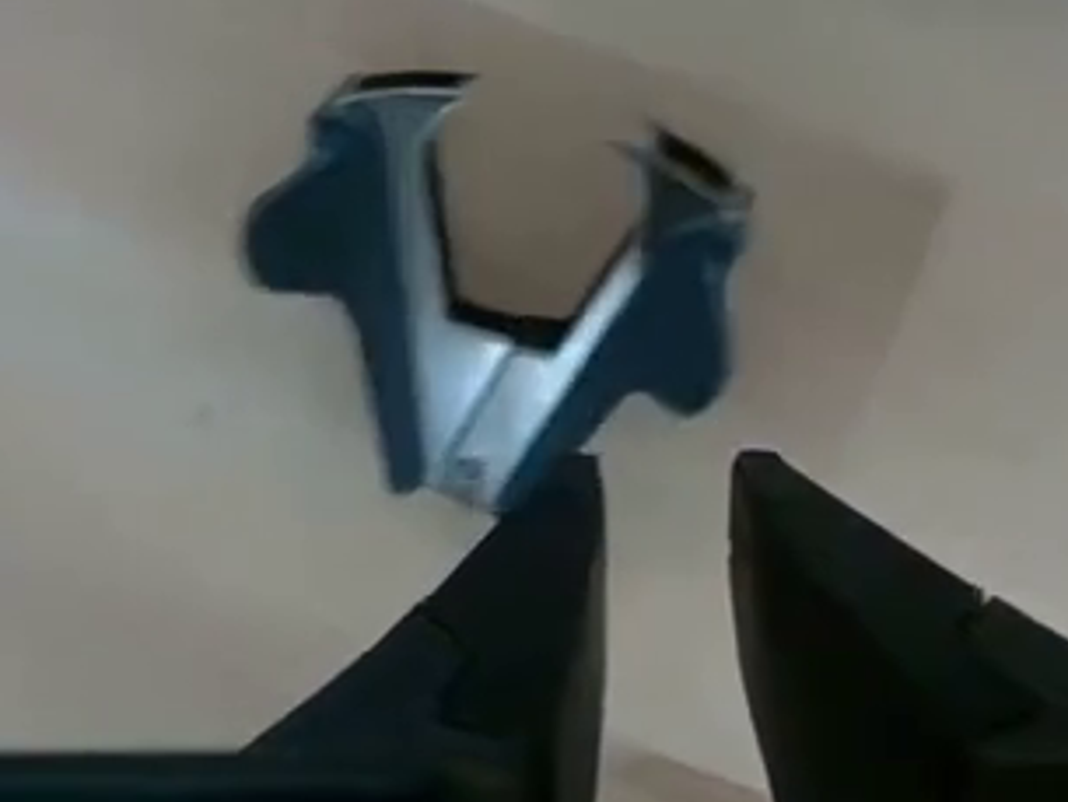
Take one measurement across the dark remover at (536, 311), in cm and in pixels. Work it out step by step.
Real size ≈ 6.3 cm
Edge pixels: (241, 230), (731, 365)
Size in the image = √((731 - 241)² + (365 - 230)²) = 508 px
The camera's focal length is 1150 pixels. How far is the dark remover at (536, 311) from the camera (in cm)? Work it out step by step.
Distance = focal length · real size / size in the image = 1150 · 6.3 / 508 = 14.3 cm
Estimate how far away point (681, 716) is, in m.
0.161
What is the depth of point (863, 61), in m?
0.135
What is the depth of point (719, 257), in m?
0.135
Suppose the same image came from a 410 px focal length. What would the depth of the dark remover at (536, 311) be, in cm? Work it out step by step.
Distance = focal length · real size / size in the image = 410 · 6.3 / 508 = 5.1 cm
